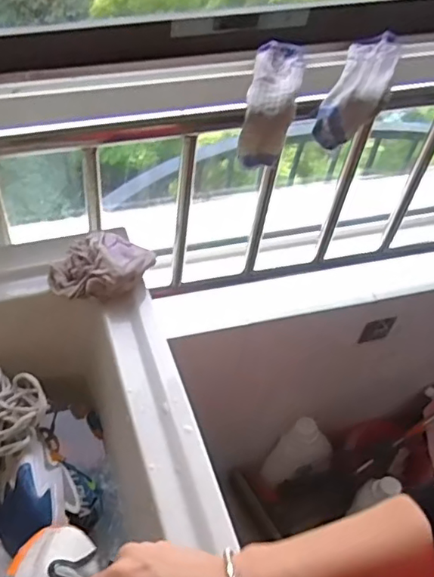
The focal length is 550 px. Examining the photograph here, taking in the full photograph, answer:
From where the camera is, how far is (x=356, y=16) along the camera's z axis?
96.1cm

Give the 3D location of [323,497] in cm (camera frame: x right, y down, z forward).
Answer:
(28.2, 58.4, 149.5)

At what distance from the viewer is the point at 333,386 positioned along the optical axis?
151.6 cm

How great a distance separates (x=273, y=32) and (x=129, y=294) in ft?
1.628

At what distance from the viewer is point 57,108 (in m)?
0.750

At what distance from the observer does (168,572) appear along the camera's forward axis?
31.3 centimetres

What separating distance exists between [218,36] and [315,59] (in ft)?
0.487

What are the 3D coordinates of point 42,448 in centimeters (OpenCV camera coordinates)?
(-21.1, 19.2, 61.2)

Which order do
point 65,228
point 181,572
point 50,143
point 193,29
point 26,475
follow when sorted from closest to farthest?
point 181,572 < point 26,475 < point 50,143 < point 193,29 < point 65,228

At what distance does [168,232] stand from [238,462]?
67.2 cm

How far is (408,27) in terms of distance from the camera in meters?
0.992

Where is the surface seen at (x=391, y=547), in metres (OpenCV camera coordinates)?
(0.102, 0.157, 0.328)

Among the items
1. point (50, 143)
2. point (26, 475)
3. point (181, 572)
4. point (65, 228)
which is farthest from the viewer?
point (65, 228)

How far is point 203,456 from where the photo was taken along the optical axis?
20.69 inches

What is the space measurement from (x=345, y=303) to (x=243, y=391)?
1.500ft

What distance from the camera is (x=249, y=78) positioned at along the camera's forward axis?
0.835 metres

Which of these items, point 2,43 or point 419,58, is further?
point 419,58

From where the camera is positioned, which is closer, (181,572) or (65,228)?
(181,572)

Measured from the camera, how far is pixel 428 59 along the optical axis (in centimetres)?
94.3

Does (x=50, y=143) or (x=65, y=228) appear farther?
(x=65, y=228)

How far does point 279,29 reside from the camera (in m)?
0.915

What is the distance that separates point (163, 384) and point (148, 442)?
7.5 cm

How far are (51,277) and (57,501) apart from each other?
270 millimetres
